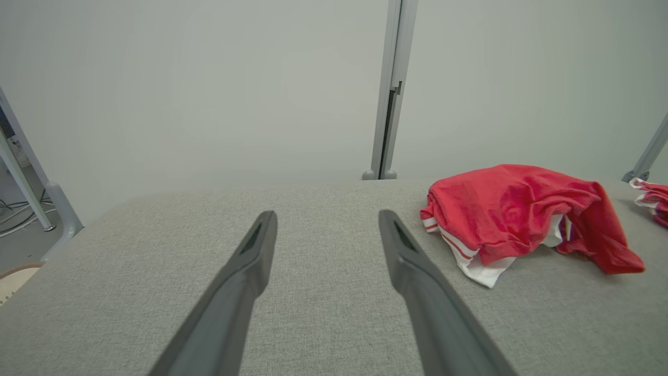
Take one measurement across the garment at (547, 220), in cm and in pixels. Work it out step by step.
True size ≈ 18.1 cm
Edge pixels: (439, 232), (614, 214)
Size in pixels = √((614 - 439)² + (232 - 214)²) = 176 px
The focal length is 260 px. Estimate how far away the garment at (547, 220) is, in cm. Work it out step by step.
Depth = focal length · true size / size in pixels = 260 · 18.1 / 176 = 26.7 cm
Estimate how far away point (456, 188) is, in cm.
31.1
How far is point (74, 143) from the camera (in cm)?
67.4
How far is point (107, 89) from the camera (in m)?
0.618
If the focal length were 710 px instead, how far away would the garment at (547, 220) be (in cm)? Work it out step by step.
Depth = focal length · true size / size in pixels = 710 · 18.1 / 176 = 73.0 cm
